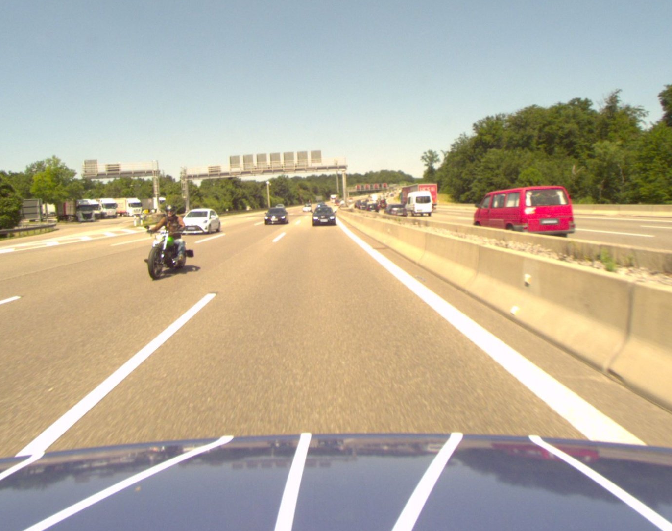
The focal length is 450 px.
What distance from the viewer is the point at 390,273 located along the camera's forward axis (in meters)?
10.6

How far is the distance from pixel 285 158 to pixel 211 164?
413 inches

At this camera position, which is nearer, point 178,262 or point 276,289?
point 276,289

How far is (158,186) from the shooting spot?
52.9 meters

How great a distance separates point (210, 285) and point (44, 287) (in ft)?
12.1

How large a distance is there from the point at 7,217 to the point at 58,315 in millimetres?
43145

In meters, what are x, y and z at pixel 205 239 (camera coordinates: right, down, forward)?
(-6.87, -1.37, 22.50)

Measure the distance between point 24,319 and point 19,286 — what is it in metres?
3.49

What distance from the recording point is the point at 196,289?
29.3ft

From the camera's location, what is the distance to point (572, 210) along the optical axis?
38.7 feet

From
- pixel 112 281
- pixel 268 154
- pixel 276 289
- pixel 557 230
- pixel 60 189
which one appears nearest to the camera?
pixel 276 289

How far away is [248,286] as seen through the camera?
935 centimetres

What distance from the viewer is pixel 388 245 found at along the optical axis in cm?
1555

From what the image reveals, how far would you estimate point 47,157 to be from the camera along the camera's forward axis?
222 feet

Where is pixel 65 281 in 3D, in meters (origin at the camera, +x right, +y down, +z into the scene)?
(-6.49, 0.37, 10.26)

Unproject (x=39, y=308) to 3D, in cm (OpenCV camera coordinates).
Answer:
(-517, 74, 750)

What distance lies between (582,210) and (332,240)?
1058cm

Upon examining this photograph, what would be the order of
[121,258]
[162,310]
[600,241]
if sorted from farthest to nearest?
[121,258] → [600,241] → [162,310]

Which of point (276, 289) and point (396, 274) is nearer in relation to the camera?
point (276, 289)

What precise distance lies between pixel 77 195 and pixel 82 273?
72.1 m

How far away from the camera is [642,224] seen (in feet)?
38.6

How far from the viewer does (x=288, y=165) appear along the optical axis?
61206mm

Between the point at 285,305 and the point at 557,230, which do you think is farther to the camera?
the point at 557,230
